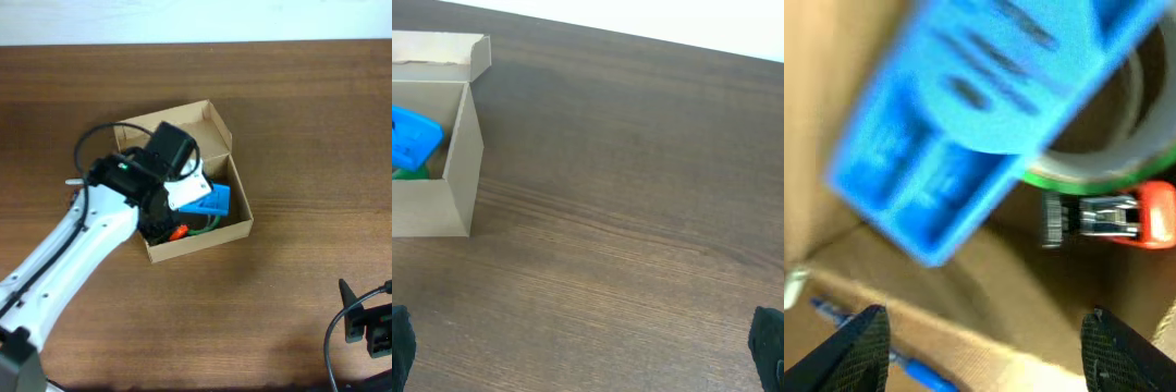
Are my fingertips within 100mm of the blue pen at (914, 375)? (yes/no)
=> no
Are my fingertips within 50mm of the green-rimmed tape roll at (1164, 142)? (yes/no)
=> no
